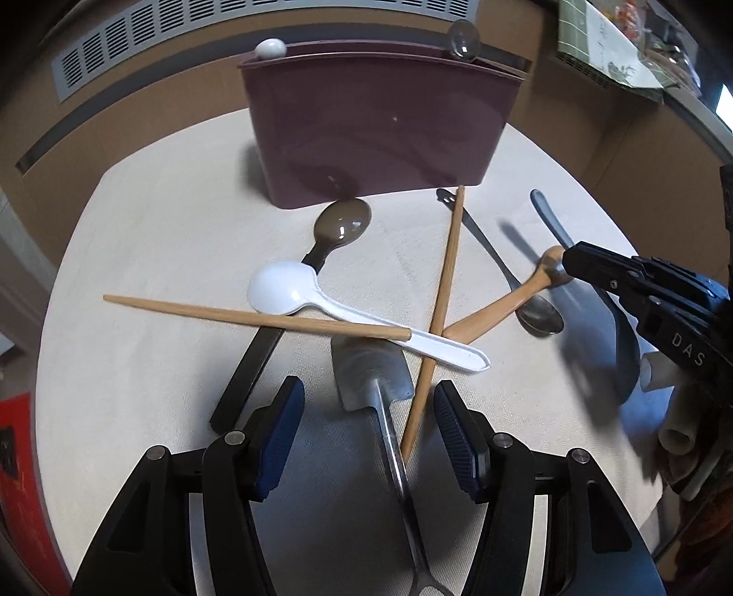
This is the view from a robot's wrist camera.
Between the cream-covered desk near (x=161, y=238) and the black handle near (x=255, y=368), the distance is 13.5 cm.
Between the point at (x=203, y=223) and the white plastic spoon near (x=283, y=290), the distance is 9.8 cm.
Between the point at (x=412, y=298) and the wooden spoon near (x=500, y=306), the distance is 5.2 cm.
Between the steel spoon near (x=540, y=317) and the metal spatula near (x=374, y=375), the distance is 10.7 cm.
